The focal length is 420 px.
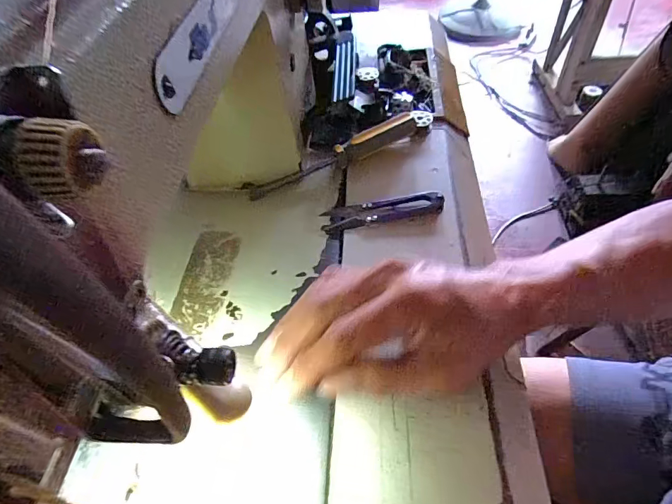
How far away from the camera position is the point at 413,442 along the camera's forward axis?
0.238 metres

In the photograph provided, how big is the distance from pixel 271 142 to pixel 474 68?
6.728 feet

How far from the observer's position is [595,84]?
5.569 ft

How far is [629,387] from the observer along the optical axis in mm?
393

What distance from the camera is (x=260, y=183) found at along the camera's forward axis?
15.14 inches

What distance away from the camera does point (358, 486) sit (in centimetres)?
22.3

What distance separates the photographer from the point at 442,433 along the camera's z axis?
0.788 feet

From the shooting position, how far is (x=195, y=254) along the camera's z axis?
1.111ft

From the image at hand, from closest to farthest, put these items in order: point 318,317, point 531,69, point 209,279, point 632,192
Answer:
point 318,317, point 209,279, point 632,192, point 531,69

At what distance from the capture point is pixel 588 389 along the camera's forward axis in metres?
0.398

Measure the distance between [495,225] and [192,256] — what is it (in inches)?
48.93

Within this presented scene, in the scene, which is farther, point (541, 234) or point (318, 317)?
point (541, 234)

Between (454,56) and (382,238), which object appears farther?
(454,56)

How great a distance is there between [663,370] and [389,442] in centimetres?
32.8

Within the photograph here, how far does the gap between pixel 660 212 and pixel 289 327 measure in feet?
0.925

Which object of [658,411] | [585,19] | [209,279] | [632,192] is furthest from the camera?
[585,19]

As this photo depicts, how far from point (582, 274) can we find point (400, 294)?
0.129 metres

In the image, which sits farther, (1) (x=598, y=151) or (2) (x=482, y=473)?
(1) (x=598, y=151)

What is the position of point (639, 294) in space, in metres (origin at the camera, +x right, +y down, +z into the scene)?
(0.209, 0.029, 0.288)

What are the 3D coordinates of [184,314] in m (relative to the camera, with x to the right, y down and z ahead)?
(-0.109, 0.045, 0.302)

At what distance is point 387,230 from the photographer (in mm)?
340

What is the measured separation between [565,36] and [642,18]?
71.7cm

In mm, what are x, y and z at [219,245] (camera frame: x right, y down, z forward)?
(-95, -5, 343)
